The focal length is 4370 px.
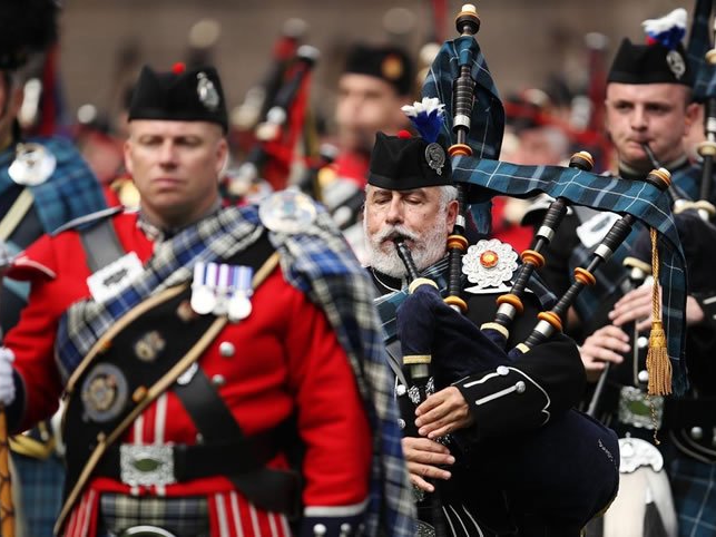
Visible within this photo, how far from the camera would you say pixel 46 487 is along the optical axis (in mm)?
15619

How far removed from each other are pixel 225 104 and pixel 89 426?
1.69 metres

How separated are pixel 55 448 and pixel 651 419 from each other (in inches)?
106

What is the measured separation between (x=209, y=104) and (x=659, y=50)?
11.8 ft

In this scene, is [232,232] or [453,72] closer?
[232,232]

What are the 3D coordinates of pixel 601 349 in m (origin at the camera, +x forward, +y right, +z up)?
(13.57, 0.76, -0.25)

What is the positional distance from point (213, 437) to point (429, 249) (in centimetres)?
193

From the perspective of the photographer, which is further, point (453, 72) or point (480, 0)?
point (480, 0)

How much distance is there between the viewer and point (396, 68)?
937 inches

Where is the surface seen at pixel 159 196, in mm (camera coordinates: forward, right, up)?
(11325, -514, 186)

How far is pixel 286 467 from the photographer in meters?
10.9

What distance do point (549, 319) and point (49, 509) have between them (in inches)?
158

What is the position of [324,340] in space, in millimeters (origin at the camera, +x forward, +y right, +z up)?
(10681, -82, -176)

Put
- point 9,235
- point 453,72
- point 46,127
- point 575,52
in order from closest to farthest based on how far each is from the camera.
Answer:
1. point 453,72
2. point 9,235
3. point 46,127
4. point 575,52

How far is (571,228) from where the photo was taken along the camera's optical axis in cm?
1437

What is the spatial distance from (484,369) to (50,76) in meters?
9.24

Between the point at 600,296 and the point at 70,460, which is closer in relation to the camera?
the point at 70,460

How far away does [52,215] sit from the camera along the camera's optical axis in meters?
15.6

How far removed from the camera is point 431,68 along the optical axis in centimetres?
1308

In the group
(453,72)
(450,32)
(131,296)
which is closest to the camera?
(131,296)

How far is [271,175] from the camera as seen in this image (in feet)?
70.8

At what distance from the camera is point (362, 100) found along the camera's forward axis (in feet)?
77.3

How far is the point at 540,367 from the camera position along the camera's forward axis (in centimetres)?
1169
